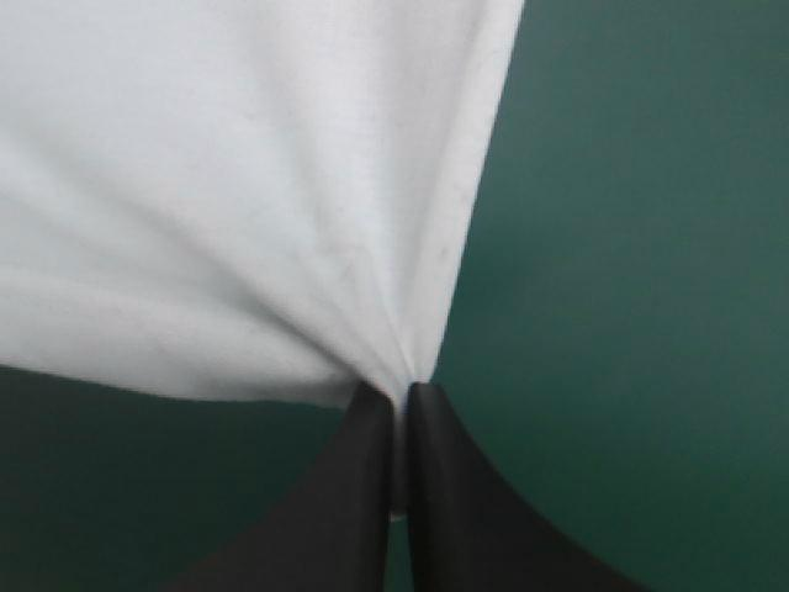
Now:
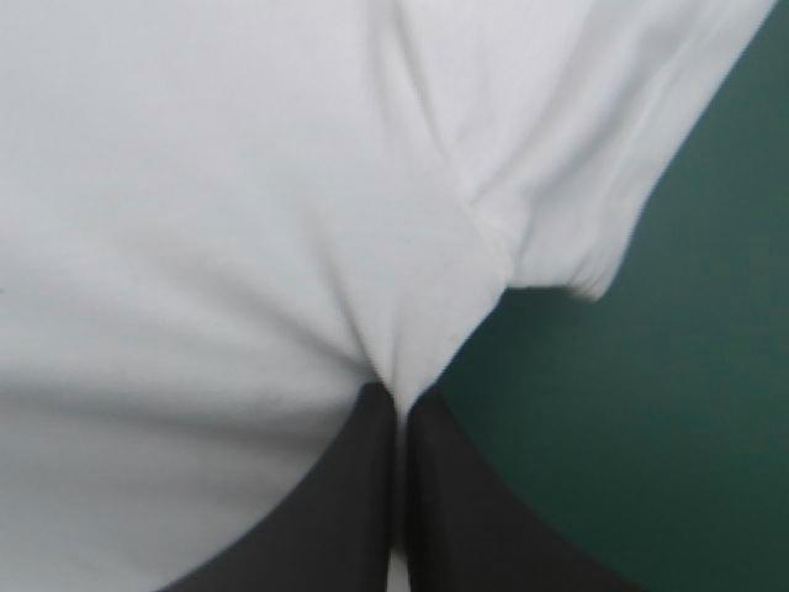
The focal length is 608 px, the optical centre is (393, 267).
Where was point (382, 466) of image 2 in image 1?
on the gripper
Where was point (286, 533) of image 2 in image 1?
on the gripper
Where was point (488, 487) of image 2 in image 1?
on the gripper
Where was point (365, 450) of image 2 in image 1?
on the gripper
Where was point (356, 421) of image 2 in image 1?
on the gripper
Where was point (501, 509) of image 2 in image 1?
on the gripper
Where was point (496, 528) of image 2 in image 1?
on the gripper
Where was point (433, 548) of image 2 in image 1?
on the gripper
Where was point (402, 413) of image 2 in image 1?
on the gripper
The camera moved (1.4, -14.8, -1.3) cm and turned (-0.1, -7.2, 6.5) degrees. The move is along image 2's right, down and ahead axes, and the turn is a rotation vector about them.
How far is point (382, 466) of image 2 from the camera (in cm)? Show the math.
Same point in image 1: it moves with the camera, so can't triangulate
Estimated depth ≈ 9.2 cm
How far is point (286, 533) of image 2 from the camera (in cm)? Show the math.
Same point in image 1: it moves with the camera, so can't triangulate
Estimated depth ≈ 7.0 cm
